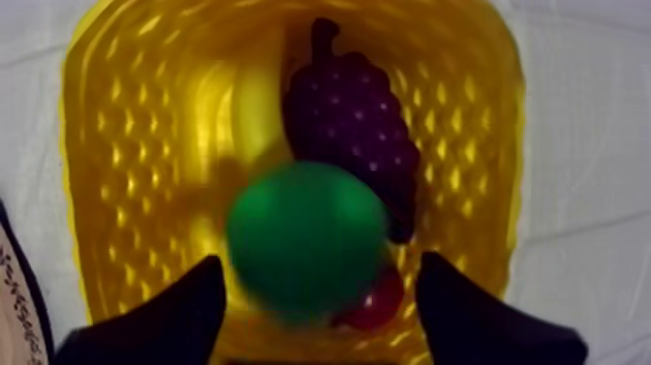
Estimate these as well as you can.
closest to lens, the surface at 367,137 or the yellow basket located at 127,146: The yellow basket located at 127,146.
closer to camera (the surface at 112,207 vs the surface at 395,211): The surface at 112,207.
the surface at 460,190 observed depth: 18.1 centimeters.
the surface at 239,39 camera depth: 18.1 centimeters.
